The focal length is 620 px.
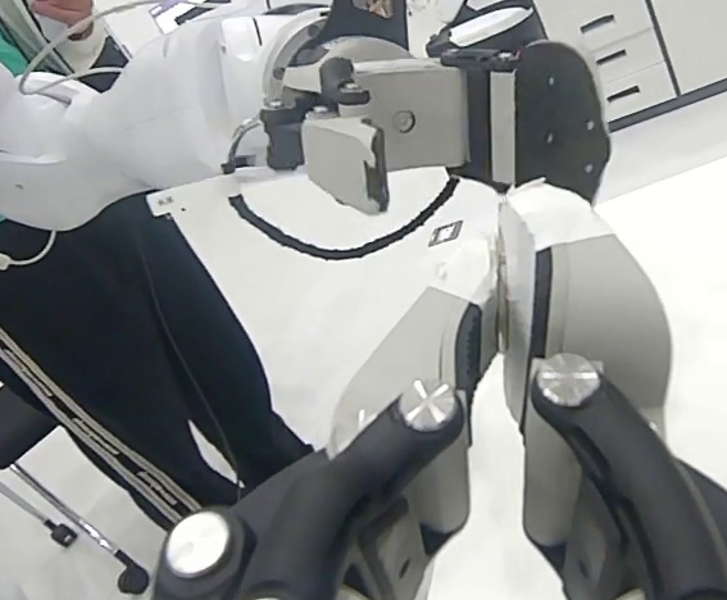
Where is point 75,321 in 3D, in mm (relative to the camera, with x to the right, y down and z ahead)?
(-418, 27, 966)

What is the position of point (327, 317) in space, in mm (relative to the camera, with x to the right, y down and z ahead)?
(-118, 55, 2332)

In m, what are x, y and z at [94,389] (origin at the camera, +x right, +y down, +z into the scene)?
(-0.413, 0.135, 1.032)

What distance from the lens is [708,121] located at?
72.70 inches

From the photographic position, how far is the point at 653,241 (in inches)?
17.11

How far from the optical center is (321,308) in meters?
2.396

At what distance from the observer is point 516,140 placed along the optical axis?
0.726 ft

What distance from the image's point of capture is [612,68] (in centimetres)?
199.3

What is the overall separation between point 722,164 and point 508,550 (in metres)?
0.355

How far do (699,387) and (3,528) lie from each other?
2.571 meters

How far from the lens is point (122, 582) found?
71.13 inches

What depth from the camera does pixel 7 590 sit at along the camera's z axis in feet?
1.526

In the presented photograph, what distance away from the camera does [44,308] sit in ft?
3.057

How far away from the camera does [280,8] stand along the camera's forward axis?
1.148 feet
